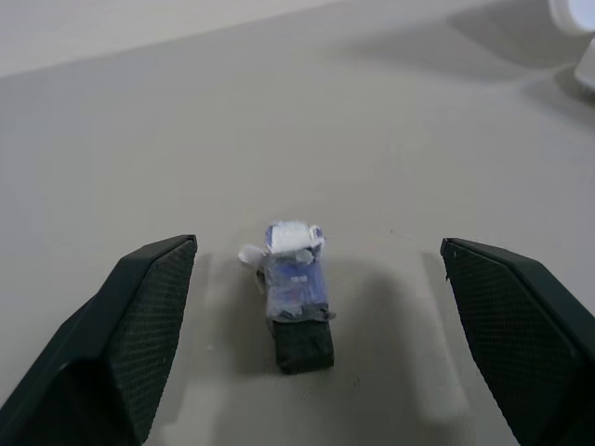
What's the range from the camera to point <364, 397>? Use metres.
Depth: 0.090m.
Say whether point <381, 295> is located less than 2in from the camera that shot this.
No.
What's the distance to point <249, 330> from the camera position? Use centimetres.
10.4cm.
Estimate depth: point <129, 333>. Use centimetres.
Depth: 6.2cm.
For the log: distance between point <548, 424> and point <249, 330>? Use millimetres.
Roughly 71mm.
